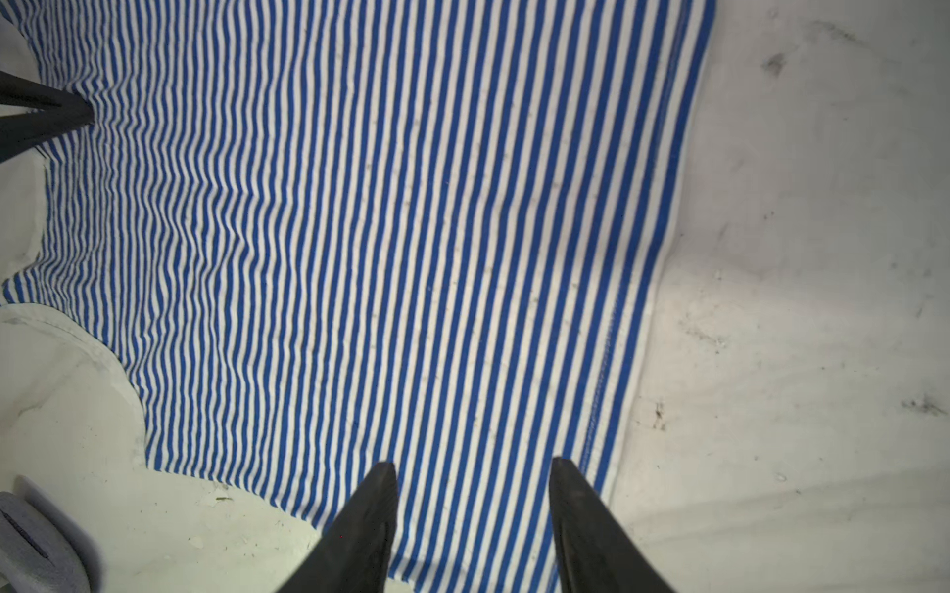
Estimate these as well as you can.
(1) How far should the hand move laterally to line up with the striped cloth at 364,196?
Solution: left: 6.2 cm
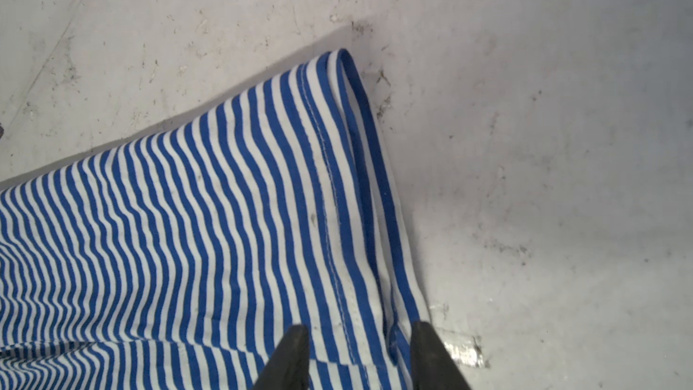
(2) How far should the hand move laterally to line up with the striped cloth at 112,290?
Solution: left: 14.2 cm
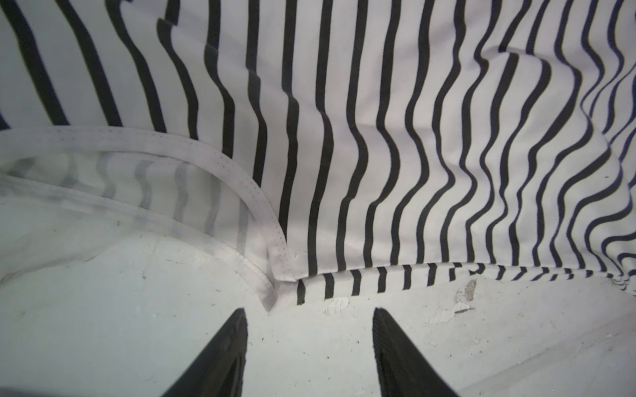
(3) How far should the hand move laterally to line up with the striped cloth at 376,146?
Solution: right: 4.1 cm
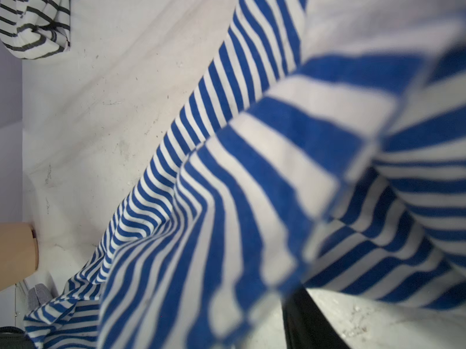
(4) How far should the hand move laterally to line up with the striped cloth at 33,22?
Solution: left: 24.0 cm
